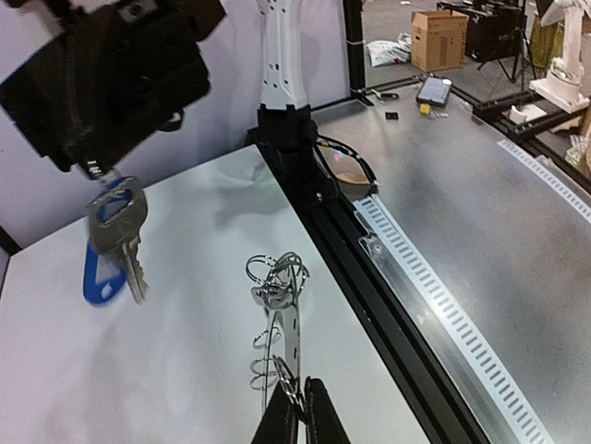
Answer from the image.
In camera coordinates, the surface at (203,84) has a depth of 0.15 meters.
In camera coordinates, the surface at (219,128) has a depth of 0.69 meters.
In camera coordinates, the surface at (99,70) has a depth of 0.08 meters.
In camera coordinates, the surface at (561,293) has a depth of 0.33 meters.
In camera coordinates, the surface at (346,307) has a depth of 0.40 meters.
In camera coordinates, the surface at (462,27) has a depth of 2.36 meters.
